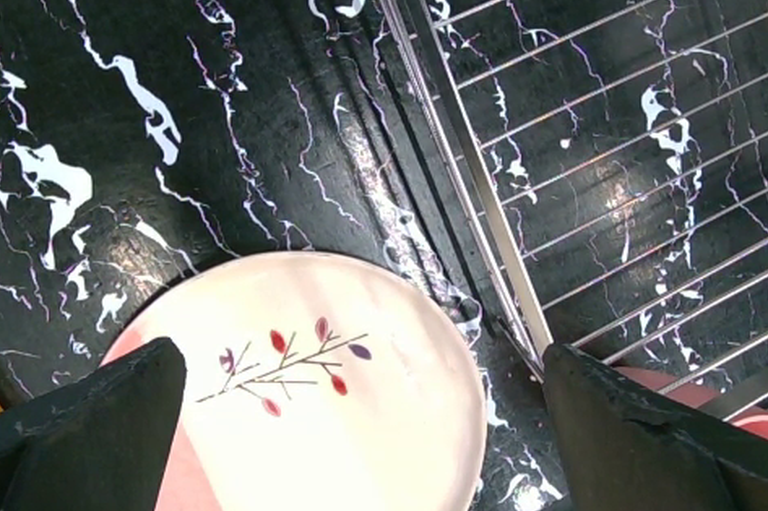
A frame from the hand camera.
**Question:** L/R offset to the pink plate at (323,469) from the tips (cm)?
**Answer:** That's 2.5 cm left.

**Question:** remaining end effector advance to the pink plate at (323,469) (cm)?
**Answer:** The pink plate at (323,469) is 5.6 cm ahead.

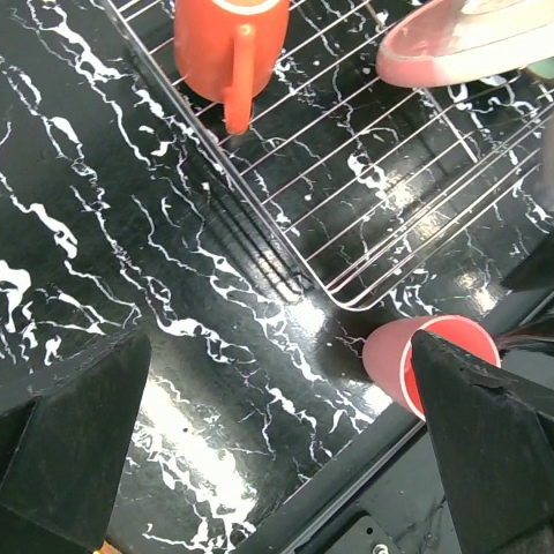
**Question:** L/R offset to the cup at (229,40) from the tips (cm)?
**Answer:** That's 3.7 cm left.

**Question:** remaining end effector advance to the rack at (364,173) (cm)?
**Answer:** The rack is 26.4 cm ahead.

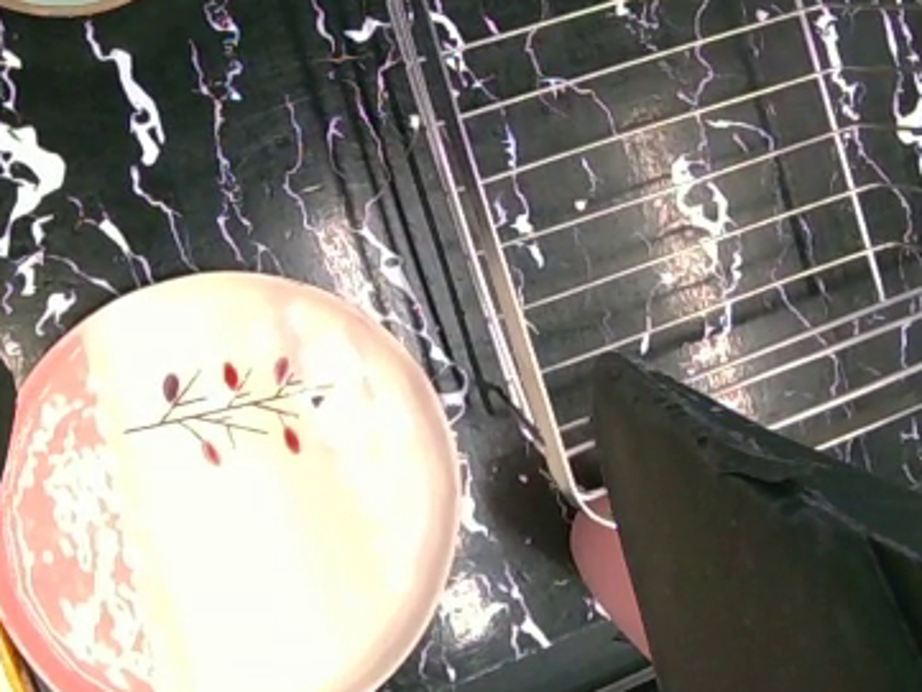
**Question:** L/R offset to the large pink plate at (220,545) from the tips (cm)?
**Answer:** That's 4.1 cm left.

**Question:** remaining end effector advance to the large pink plate (cm)?
**Answer:** The large pink plate is 9.7 cm ahead.

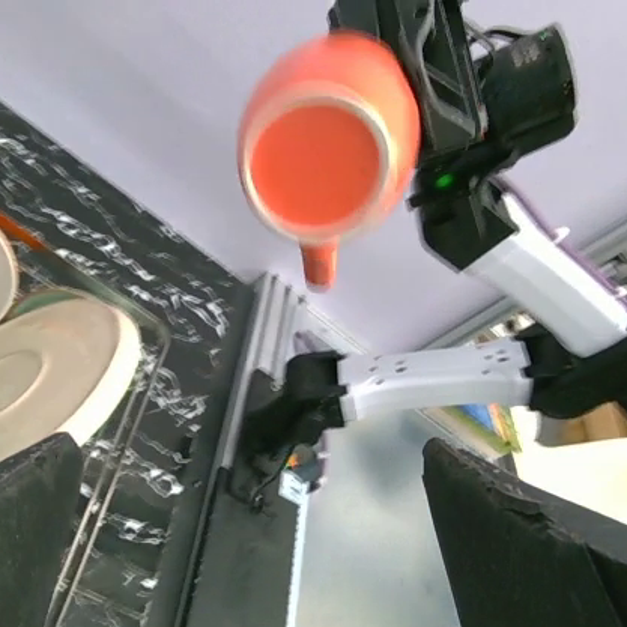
**Question:** L/R offset to the round dish at (50,372) from the tips (cm)?
**Answer:** That's 14.4 cm left.

**Question:** remaining end effector advance to the round dish at (50,372) (cm)?
**Answer:** The round dish at (50,372) is 17.6 cm ahead.

